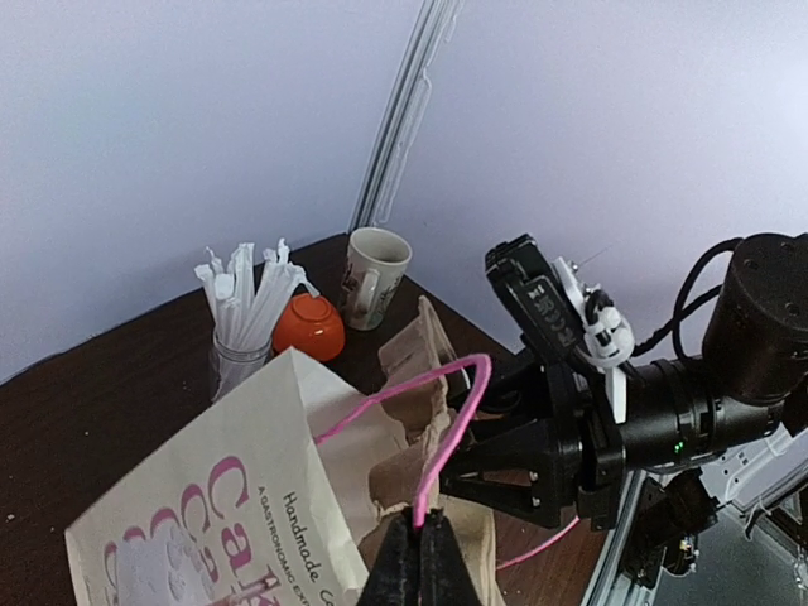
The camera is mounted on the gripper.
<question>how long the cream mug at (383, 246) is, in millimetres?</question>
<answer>Maybe 155 mm.</answer>
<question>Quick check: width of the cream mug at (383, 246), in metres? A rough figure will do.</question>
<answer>About 0.08 m across.</answer>
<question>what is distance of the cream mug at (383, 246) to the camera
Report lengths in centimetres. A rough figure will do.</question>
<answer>Estimated at 63 cm.</answer>
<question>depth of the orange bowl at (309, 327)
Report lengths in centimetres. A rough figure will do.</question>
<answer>Depth: 56 cm.</answer>
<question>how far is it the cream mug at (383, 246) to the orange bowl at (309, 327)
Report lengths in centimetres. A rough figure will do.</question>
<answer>Straight line: 17 cm.</answer>
